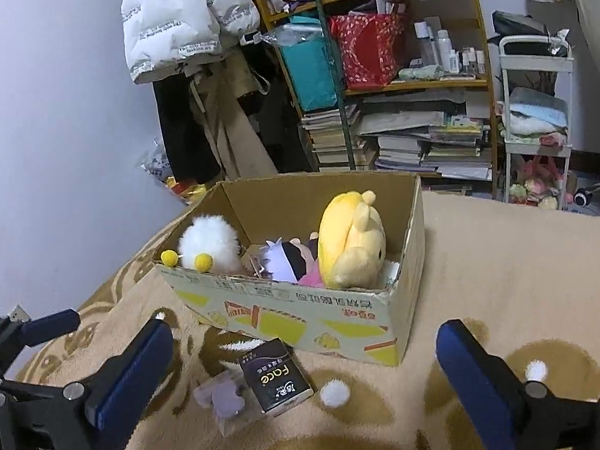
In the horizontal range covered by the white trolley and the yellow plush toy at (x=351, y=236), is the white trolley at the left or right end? right
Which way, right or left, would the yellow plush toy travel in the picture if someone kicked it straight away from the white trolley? left
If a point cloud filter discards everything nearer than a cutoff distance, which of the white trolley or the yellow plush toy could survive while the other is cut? the white trolley
